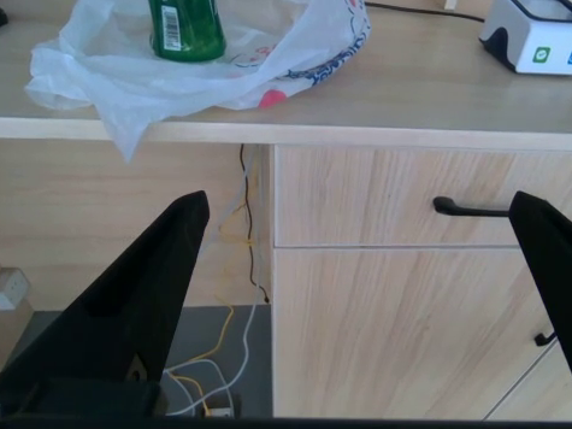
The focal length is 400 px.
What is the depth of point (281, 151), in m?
0.34
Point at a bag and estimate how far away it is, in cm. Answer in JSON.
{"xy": [294, 35], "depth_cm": 32.3}
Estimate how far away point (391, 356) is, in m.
0.60
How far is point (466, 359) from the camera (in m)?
0.64
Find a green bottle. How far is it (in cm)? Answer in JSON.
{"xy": [187, 35], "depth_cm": 33.8}
